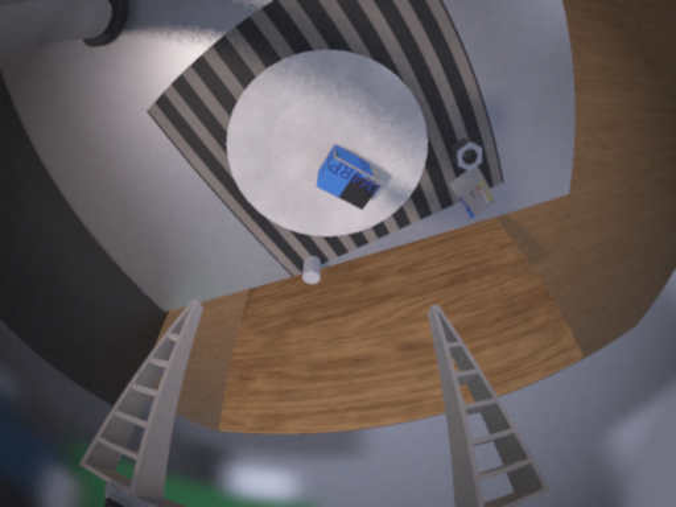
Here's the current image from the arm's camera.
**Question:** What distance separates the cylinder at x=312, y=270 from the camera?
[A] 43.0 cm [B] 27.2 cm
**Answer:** A

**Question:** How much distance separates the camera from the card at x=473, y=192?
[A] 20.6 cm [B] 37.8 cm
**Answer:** B

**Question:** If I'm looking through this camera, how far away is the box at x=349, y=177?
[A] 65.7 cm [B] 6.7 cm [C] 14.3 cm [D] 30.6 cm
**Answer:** D

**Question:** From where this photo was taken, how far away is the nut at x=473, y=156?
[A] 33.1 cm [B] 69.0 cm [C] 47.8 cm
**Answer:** A

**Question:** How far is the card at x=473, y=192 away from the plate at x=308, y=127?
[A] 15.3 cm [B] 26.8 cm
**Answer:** B

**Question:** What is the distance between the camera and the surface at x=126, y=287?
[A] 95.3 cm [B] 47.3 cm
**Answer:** B

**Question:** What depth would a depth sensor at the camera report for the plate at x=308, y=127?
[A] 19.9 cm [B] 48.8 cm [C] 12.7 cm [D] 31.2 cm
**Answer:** D

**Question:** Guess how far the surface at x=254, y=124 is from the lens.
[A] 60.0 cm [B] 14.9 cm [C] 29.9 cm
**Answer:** C

